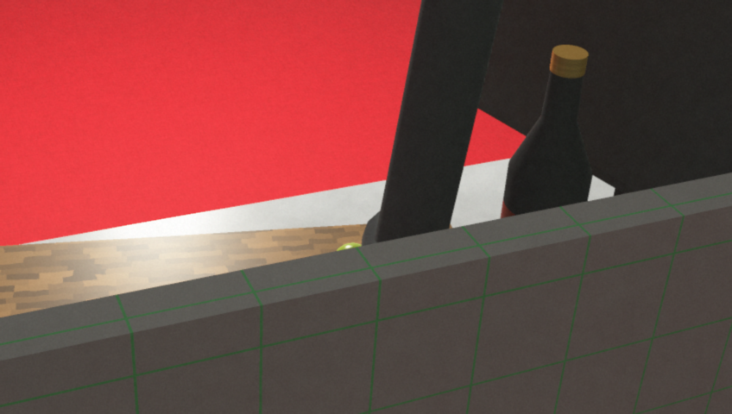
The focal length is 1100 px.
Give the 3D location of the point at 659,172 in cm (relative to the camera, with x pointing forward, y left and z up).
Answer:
(107.8, -28.9, 3.4)

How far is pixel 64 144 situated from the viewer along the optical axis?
8.639 feet

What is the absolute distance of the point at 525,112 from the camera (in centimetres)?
120.7

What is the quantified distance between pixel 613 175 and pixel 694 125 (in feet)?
0.401

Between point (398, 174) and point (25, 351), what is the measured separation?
0.612 m

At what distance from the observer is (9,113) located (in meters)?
2.749

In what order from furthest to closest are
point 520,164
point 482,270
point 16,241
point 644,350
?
point 16,241, point 520,164, point 644,350, point 482,270

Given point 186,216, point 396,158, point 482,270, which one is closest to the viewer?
point 482,270

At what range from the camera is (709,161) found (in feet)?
3.369

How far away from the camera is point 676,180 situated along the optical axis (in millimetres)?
1065

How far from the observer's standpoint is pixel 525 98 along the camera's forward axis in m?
1.200

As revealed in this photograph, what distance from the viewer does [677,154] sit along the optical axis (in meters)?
1.055

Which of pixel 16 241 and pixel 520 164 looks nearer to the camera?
pixel 520 164

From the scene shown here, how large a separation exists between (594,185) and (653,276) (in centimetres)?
94.9

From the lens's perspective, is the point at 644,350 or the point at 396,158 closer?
the point at 644,350

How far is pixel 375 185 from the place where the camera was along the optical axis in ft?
4.313

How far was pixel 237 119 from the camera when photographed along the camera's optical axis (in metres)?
2.793

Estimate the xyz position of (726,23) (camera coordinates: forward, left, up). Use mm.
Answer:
(968, -318, 162)

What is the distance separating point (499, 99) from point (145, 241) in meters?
0.422

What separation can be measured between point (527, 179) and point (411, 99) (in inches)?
5.96

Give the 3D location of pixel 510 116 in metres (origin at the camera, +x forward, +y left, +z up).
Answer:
(1.227, -0.162, 0.102)

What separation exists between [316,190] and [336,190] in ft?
4.027
